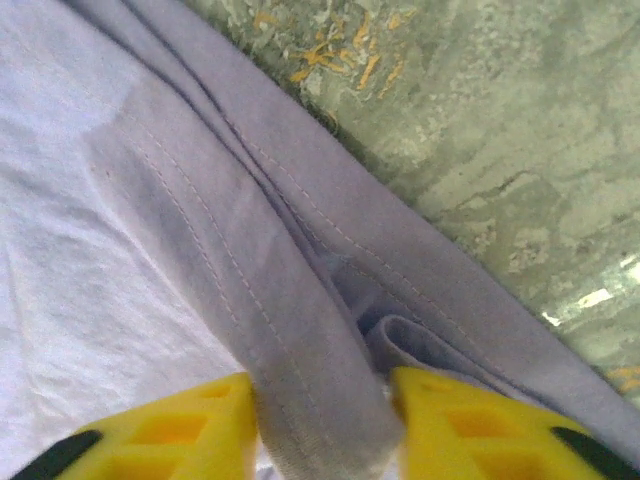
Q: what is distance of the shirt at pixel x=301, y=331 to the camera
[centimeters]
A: 8.5
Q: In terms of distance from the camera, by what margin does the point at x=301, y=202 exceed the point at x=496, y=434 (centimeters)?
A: 2.2
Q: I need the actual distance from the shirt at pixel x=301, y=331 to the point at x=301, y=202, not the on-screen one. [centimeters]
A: 3.0
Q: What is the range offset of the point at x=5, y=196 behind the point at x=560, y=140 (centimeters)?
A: 5.5
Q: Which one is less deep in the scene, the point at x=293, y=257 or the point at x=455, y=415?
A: point at x=455, y=415
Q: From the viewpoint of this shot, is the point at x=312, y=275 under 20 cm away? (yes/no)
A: Yes
